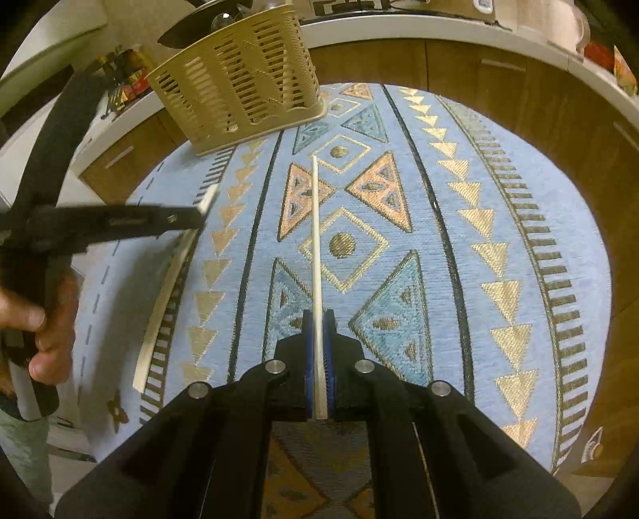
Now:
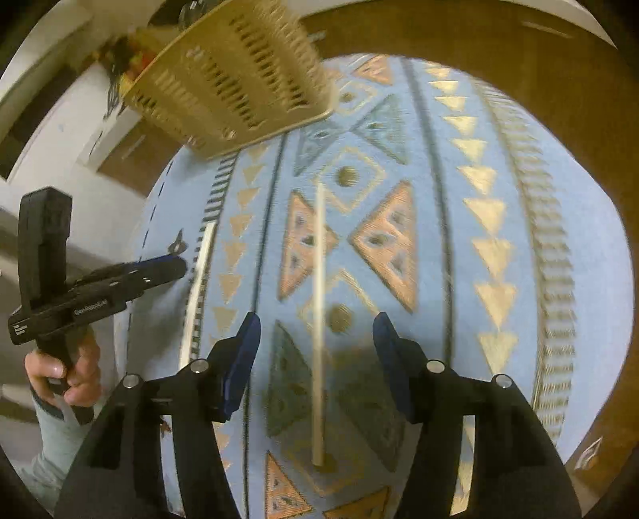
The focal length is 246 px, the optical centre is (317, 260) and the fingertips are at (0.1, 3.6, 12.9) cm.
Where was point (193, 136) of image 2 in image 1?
[199, 127]
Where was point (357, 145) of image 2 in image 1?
[346, 133]
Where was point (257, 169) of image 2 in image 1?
[255, 154]
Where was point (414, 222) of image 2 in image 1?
[399, 174]
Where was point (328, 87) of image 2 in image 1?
[322, 98]
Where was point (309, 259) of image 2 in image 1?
[307, 206]
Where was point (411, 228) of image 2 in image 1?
[397, 178]
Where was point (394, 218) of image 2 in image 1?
[382, 173]
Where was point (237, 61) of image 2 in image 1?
[256, 60]
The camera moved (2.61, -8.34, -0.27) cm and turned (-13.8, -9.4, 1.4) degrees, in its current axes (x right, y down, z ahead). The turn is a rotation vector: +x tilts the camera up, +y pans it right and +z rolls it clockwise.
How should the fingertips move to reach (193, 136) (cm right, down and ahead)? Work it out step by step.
Same point in image 1: (199, 127)
Lens distortion: too large to triangulate
Depth ~ 21.8 cm
Right of the camera ~ -13.5 cm
Down from the camera ~ -13.4 cm
From the fingertips = (right, down, depth) - fingertips = (-13.5, -13.4, 21.8) - (0.1, 3.6, 12.9) = (-13.6, -17.0, 8.9) cm
Between the fingers? no
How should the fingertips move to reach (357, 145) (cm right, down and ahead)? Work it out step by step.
Same point in image 1: (346, 133)
Lens distortion: too large to triangulate
Depth ~ 18.1 cm
Right of the camera ~ 3.2 cm
Down from the camera ~ -9.2 cm
From the fingertips = (right, down, depth) - fingertips = (3.2, -9.2, 18.1) - (0.1, 3.6, 12.9) = (3.1, -12.8, 5.2) cm
Between the fingers? no
